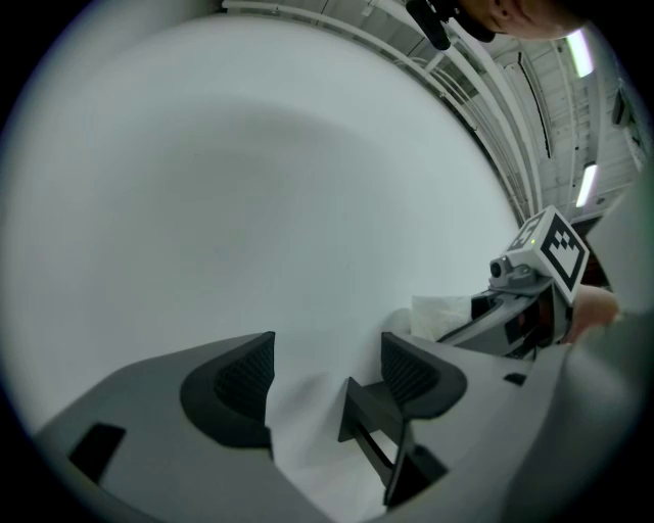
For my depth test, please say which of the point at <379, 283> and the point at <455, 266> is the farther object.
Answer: The point at <455, 266>
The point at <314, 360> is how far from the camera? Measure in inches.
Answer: Roughly 4.8 inches
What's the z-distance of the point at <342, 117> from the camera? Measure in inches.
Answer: Roughly 7.0 inches
